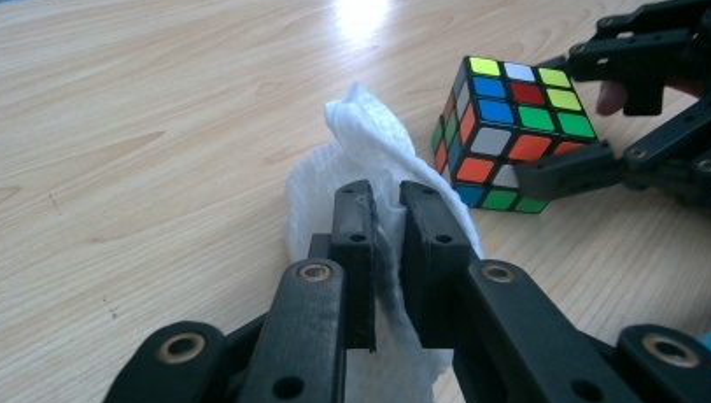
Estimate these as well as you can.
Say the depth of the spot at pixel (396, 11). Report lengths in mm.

345 millimetres.

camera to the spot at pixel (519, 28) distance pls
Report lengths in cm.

35.2 centimetres.

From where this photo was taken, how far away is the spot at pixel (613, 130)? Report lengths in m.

0.271 metres.

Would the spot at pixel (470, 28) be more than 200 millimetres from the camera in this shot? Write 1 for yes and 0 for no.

1

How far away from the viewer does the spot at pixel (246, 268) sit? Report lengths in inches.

6.7 inches.

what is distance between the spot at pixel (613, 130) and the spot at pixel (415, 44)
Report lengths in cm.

16.0 centimetres.

